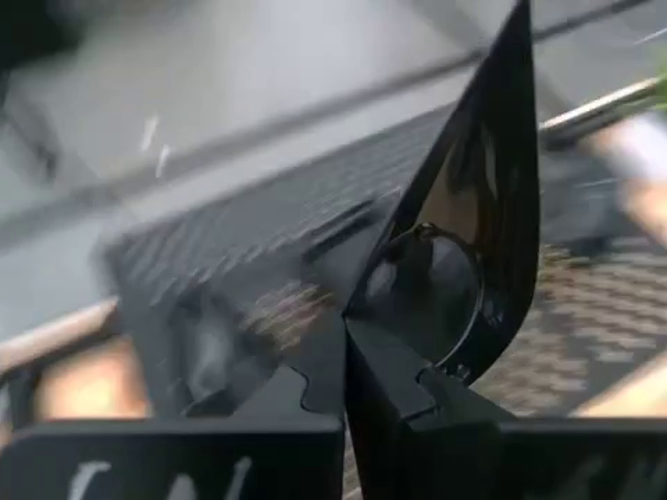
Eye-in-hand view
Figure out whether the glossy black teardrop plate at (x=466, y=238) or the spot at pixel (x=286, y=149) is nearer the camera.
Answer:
glossy black teardrop plate at (x=466, y=238)
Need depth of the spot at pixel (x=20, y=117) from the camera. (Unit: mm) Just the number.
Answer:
1752
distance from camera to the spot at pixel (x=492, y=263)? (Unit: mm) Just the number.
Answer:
120
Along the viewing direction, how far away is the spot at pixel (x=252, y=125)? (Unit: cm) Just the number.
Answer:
172.6
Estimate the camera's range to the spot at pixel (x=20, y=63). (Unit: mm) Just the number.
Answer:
1730
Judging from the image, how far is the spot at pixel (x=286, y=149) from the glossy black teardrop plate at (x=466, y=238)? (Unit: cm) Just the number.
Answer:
160.8
